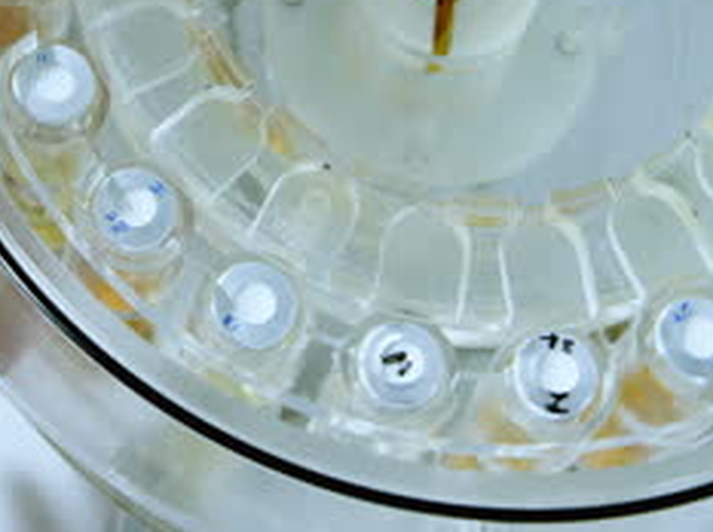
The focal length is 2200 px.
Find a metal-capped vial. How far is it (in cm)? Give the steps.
Pixel: (402, 365)
Opposite edges: (356, 356), (448, 377)
Span in pixels = √((448 − 356)² + (377 − 356)²) = 94 px
Real span ≈ 2.2 cm
Distance = focal length × real span ÷ span in pixels = 2200 × 2.2 ÷ 94 = 51.5 cm
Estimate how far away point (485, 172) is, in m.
0.547
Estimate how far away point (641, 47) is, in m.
0.565
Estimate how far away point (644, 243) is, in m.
0.536
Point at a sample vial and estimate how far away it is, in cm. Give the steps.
Pixel: (47, 129)
Opposite edges: (44, 236), (50, 47)
Span in pixels = √((50 − 44)² + (236 − 47)²) = 189 px
Real span ≈ 4.5 cm
Distance = focal length × real span ÷ span in pixels = 2200 × 4.5 ÷ 189 = 52.4 cm
